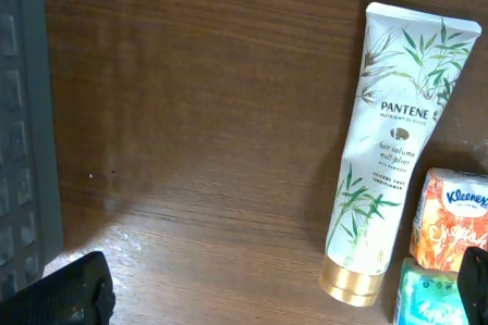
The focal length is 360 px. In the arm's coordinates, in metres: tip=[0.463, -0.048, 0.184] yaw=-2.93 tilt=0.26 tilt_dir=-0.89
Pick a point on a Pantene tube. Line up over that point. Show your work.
Pantene tube: at (418, 44)
Where the gripper would land: (315, 134)
Error right in the picture ≈ 0.069 m
Error up in the picture ≈ 0.067 m
Picture right, in the arm's axes = (cos(yaw), sin(yaw)) = (cos(-2.93), sin(-2.93)) = (-0.978, -0.210)
Picture up, in the arm's axes = (-sin(yaw), cos(yaw)) = (0.210, -0.978)
Move = error right × picture right + error up × picture up = 0.069 × (-0.978, -0.210) + 0.067 × (0.210, -0.978) = (-0.053, -0.080) m
Goal = tip + move = (0.463, -0.048) + (-0.053, -0.080) = (0.410, -0.128) m
Length of the move = √((-0.053)² + (-0.080)²) = 0.096 m
Already lined up (within 0.02 m)? 0.096 ≥ 0.02, so no
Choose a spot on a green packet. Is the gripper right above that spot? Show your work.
Green packet: at (430, 317)
Where the gripper would land: (315, 134)
Error right in the picture ≈ 0.095 m
Error up in the picture ≈ -0.138 m
Picture right, in the arm's axes = (cos(yaw), sin(yaw)) = (cos(-2.93), sin(-2.93)) = (-0.978, -0.210)
Picture up, in the arm's axes = (-sin(yaw), cos(yaw)) = (0.210, -0.978)
Move = error right × picture right + error up × picture up = 0.095 × (-0.978, -0.210) + (-0.138) × (0.210, -0.978) = (-0.122, 0.115) m
Goal = tip + move = (0.463, -0.048) + (-0.122, 0.115) = (0.341, 0.067) m
Length of the move = √((-0.122)² + 0.115²) = 0.168 m
Lined up (within 0.02 m)? 0.168 ≥ 0.02, so no
